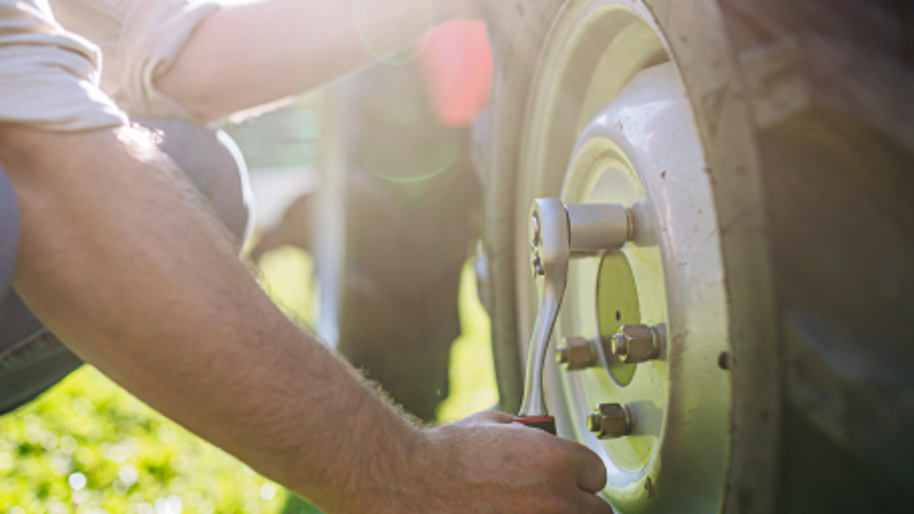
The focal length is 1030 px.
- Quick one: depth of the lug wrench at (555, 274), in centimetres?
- Around 65.8 cm.
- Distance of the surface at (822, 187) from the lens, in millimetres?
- Around 446 mm.
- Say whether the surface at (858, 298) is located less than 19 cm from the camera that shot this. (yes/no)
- No.
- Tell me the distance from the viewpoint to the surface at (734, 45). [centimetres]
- Around 46.1 cm.
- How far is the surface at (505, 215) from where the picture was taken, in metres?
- Around 0.863 m.
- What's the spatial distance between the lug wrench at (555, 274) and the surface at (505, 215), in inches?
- Around 8.4 in.
